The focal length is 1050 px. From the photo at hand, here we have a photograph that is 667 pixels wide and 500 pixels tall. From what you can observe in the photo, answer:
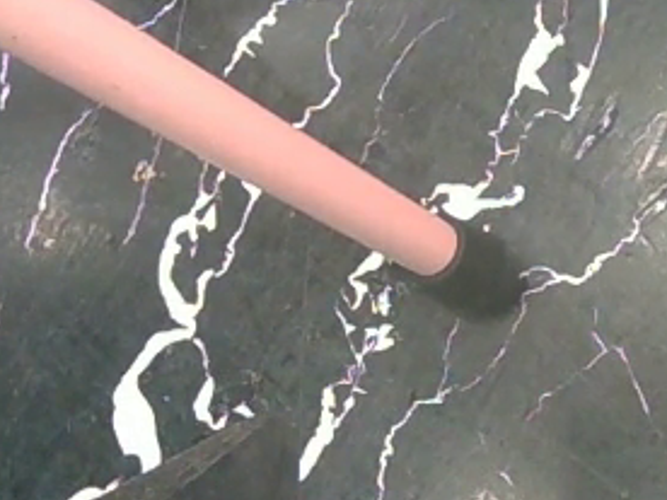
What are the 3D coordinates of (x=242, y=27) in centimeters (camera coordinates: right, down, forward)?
(-2.2, -5.8, 29.3)

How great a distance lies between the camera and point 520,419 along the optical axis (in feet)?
0.815

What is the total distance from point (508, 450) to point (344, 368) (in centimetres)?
4.7

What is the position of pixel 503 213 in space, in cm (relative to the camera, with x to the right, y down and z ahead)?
(4.2, -0.9, 25.7)

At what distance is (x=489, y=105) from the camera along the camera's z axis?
26.2 centimetres

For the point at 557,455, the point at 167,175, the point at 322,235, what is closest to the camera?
the point at 557,455

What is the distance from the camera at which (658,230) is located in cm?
24.0

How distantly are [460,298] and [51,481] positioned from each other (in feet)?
0.398

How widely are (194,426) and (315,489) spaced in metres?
0.037

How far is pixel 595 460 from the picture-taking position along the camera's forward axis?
0.785ft

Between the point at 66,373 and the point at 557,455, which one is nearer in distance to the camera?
the point at 557,455

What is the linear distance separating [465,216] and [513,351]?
0.036 m

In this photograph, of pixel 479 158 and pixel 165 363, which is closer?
pixel 479 158

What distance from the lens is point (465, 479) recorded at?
0.252 meters

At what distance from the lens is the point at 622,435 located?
0.237 m

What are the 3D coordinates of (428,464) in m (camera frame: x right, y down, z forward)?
(0.024, 0.052, 0.256)

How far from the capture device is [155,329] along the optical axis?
11.50 inches

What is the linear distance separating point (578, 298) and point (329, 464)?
2.96 inches

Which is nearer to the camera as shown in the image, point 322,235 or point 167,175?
point 322,235

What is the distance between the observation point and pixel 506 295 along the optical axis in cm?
25.4

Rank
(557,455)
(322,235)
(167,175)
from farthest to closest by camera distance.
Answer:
(167,175) > (322,235) > (557,455)

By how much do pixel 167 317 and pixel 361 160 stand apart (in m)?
0.066

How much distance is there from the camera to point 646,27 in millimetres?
248
